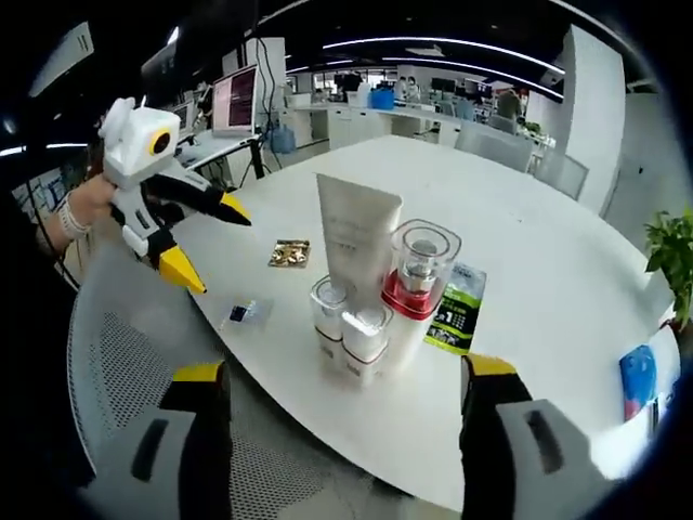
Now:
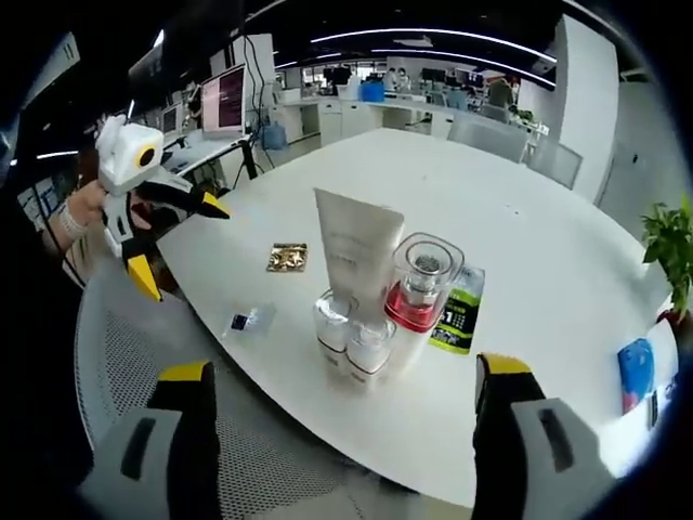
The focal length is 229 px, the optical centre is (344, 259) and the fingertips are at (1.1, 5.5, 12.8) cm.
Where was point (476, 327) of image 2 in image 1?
[475, 328]
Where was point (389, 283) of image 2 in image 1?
[387, 269]
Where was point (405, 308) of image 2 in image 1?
[403, 294]
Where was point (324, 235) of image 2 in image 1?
[324, 221]
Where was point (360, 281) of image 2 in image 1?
[357, 267]
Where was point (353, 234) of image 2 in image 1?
[352, 219]
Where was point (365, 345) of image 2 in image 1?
[361, 330]
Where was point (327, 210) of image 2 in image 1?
[327, 195]
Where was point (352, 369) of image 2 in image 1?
[347, 360]
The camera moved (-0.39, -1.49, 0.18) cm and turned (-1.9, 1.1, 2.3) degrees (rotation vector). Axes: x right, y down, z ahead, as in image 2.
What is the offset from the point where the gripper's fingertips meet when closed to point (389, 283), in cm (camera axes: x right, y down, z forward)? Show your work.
Same point in image 1: (387, 269)
Lens distortion: small
With the camera's turn undone = (387, 269) rotated by (1.9, -1.1, -2.3) degrees = (383, 260)
Shift in y = 260 - 283 = -23 px
Pixels from centre = 260 - 259 = 1 px
Depth = (focal length × move down - pixels from centre × move ahead) / shift = (229 × (-1.49) - 1 × 0.18) / (-23) = (-341.21 - 0.18) / (-23) = -341.39 / (-23) = 14.8 cm
Right of the camera = (x - centre x) × depth / focal length = (389 - 344) × 14.8 / 229 = 2.9 cm
Down from the camera = (y - centre y) × depth / focal length = (283 - 259) × 14.8 / 229 = 1.6 cm
From the fingertips = (right, down, depth) - fingertips = (2.9, 1.6, 14.8) - (1.1, 5.5, 12.8) = (1.8, -3.9, 2.0) cm
Between the fingers? no
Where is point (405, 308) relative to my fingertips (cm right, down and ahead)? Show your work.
Same point in image 1: (403, 294)
Lens distortion: small
With the camera's turn undone = (403, 294) rotated by (1.9, -1.1, -2.3) degrees = (399, 284)
Shift in y = 284 - 308 = -24 px
Pixels from centre = 284 - 259 = 25 px
Depth = (focal length × move down - pixels from centre × move ahead) / shift = (229 × (-1.49) - 25 × 0.18) / (-24) = (-341.21 - 4.5) / (-24) = -345.71 / (-24) = 14.4 cm
Right of the camera ≈ 4.0 cm
Down from the camera ≈ 3.2 cm
From the fingertips = (right, down, depth) - fingertips = (4.0, 3.2, 14.4) - (1.1, 5.5, 12.8) = (2.9, -2.3, 1.6) cm
Between the fingers? no
